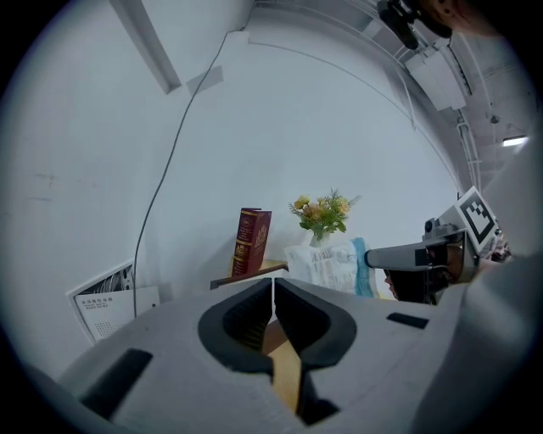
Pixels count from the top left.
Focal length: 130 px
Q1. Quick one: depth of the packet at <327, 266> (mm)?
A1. 144

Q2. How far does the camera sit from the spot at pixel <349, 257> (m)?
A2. 0.149

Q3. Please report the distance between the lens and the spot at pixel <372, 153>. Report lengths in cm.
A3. 56.2

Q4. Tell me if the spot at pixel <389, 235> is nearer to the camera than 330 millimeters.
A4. nope

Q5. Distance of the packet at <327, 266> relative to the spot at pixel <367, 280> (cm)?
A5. 6.9

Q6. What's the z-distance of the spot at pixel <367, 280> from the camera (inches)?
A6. 5.5

